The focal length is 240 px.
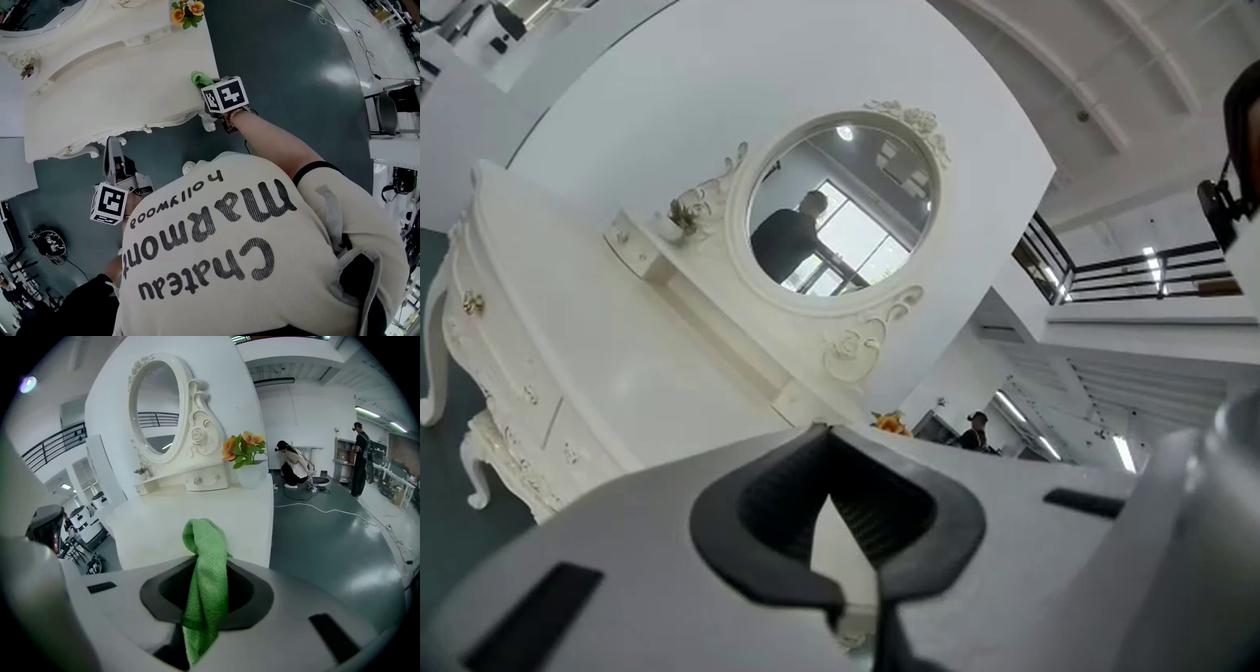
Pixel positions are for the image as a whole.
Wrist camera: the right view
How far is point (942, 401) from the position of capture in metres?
3.648

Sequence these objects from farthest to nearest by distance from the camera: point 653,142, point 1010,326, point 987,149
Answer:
1. point 1010,326
2. point 987,149
3. point 653,142

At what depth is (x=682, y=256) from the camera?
51.1 cm

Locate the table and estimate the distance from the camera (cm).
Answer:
(622, 387), 19.6 cm

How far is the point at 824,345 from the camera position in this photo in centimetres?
56.4

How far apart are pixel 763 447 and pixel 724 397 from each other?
0.308m

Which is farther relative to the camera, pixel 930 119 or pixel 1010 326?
pixel 1010 326

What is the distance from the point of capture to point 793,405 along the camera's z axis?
453mm

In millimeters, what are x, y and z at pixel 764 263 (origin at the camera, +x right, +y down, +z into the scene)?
(-188, -176, 566)

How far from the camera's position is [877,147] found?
0.570 metres

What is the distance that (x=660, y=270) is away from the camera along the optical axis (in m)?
0.447

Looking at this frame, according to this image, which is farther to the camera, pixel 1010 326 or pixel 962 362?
pixel 962 362

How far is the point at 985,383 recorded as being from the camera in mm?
3776

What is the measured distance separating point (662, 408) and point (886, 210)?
2.113 ft

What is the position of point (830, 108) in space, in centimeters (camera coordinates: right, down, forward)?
(-2.0, -62.3, 50.1)

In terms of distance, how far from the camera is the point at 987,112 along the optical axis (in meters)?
0.562

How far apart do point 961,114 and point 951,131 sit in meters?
0.097

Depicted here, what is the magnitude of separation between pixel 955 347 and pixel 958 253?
3.370 meters
